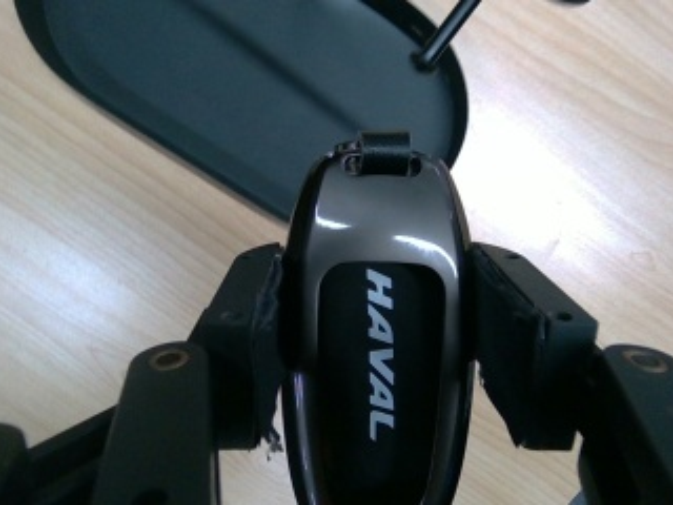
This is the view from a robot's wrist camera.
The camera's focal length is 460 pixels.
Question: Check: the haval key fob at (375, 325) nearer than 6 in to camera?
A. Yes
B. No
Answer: A. Yes

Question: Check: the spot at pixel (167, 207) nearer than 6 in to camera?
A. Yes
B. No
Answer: B. No

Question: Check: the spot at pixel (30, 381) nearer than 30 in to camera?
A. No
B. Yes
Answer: B. Yes

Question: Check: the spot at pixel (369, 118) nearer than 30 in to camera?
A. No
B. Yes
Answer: B. Yes

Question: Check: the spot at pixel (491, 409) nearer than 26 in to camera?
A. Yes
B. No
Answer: A. Yes

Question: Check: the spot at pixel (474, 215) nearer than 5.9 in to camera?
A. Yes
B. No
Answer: B. No

